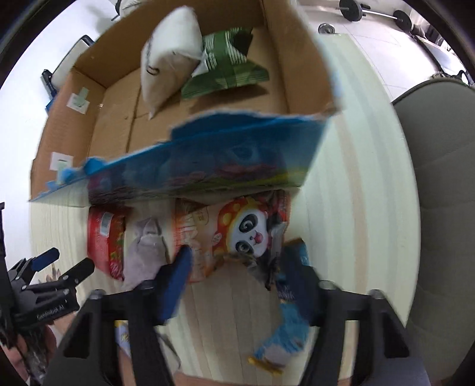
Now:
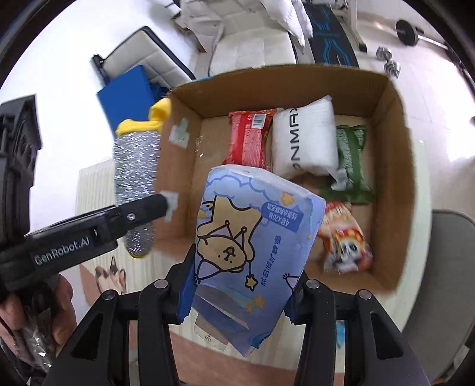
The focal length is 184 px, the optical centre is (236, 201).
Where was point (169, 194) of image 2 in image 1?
[61, 156]
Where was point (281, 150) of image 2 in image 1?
[143, 67]
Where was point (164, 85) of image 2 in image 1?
hidden
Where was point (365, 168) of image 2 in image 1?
[259, 63]
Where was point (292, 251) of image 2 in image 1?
moved
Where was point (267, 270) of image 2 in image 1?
moved
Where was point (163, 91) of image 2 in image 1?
hidden
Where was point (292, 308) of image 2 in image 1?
on the gripper
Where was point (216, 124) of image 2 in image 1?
[114, 87]
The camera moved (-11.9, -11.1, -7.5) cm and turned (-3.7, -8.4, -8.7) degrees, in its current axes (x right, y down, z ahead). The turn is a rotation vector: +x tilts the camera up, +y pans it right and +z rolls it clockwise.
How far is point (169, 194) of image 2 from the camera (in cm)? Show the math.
In image 1: (61, 156)
Lens distortion: too large to triangulate
Depth by eye ≈ 29.3 cm
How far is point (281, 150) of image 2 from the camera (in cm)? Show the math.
In image 1: (143, 67)
Lens distortion: too large to triangulate
Depth by eye ≈ 22.5 cm
